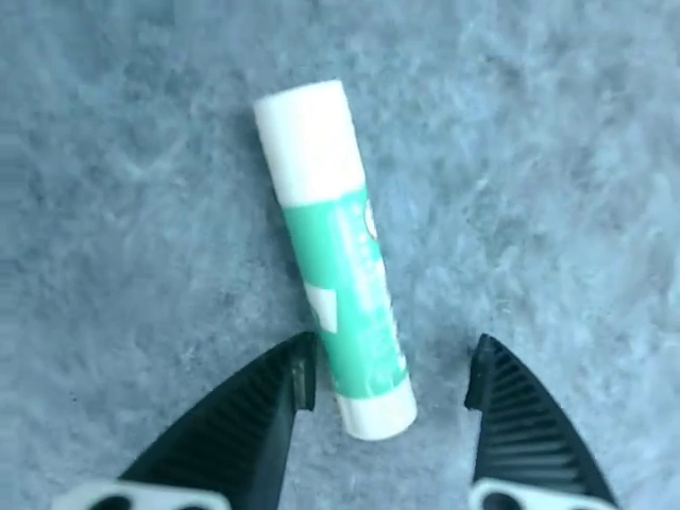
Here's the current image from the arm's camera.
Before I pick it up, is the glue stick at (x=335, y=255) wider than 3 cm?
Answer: no
